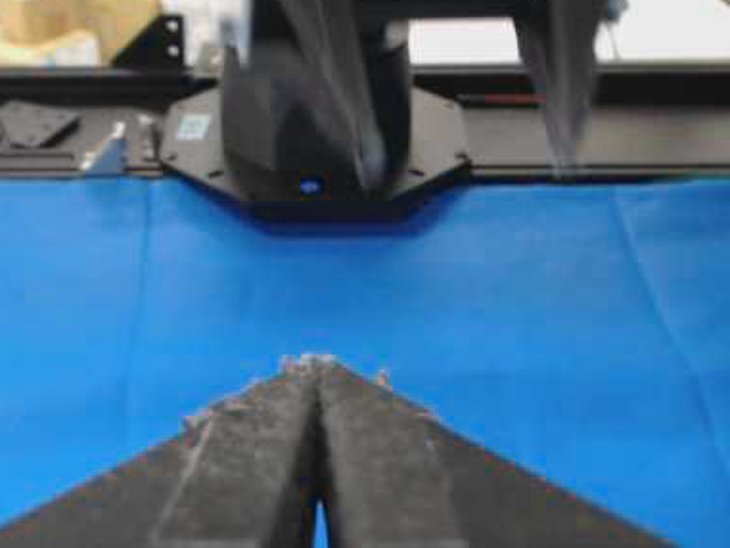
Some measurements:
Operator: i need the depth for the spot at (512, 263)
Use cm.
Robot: Estimated at 75.6 cm.
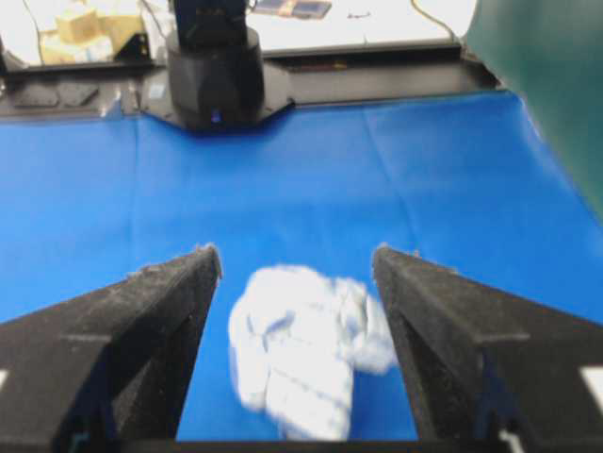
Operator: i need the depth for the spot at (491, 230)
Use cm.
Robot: Estimated at 64.0 cm.
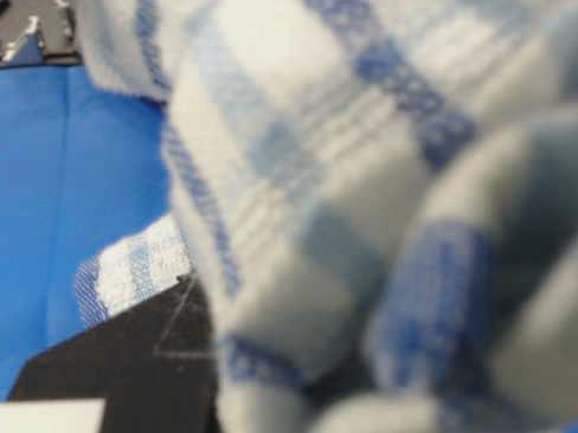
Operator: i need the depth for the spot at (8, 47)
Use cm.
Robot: Estimated at 64.8 cm.
